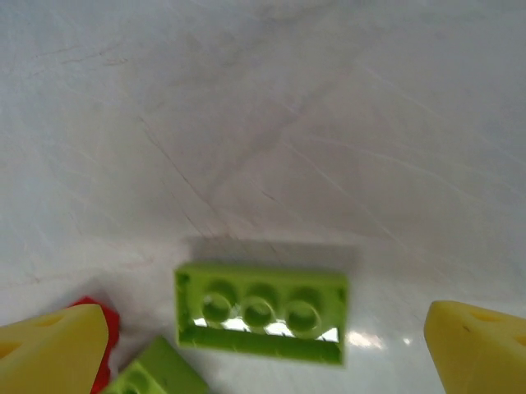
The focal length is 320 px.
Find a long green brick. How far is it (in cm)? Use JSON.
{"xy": [278, 312], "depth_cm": 11.9}
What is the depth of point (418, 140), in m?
0.11
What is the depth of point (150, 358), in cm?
12.9
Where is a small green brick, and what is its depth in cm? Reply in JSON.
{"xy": [159, 371], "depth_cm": 12.7}
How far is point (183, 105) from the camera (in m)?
0.12
